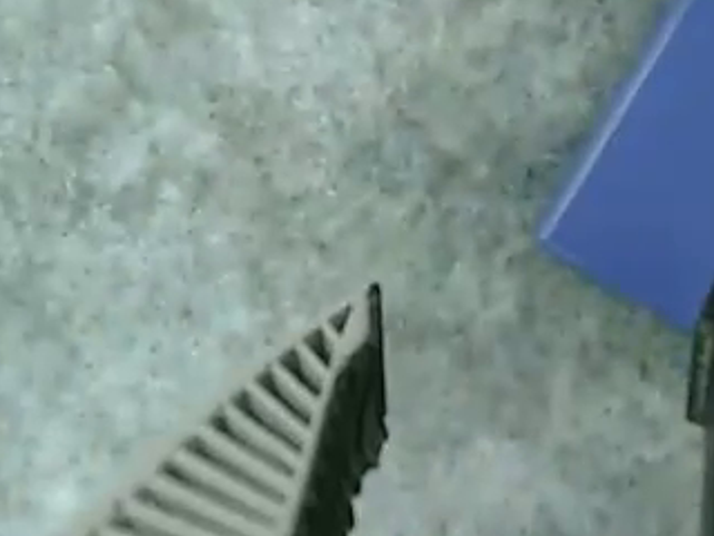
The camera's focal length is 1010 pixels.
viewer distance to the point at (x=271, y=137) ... 138 millimetres
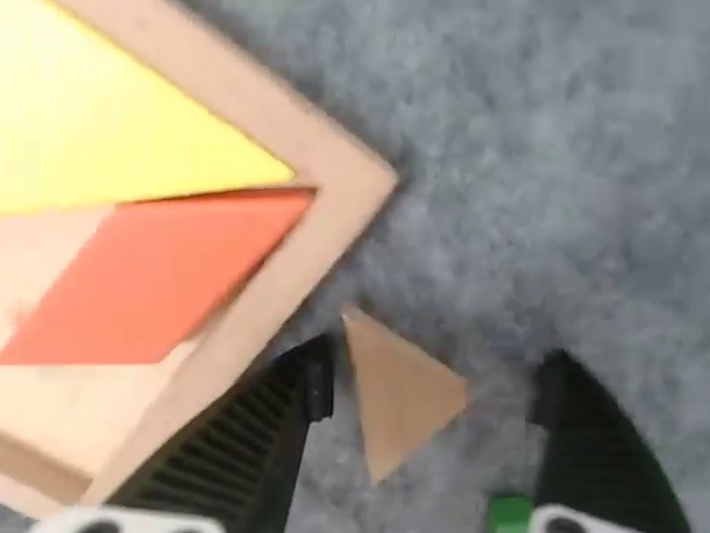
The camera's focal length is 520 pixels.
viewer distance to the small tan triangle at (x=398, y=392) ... 115 millimetres
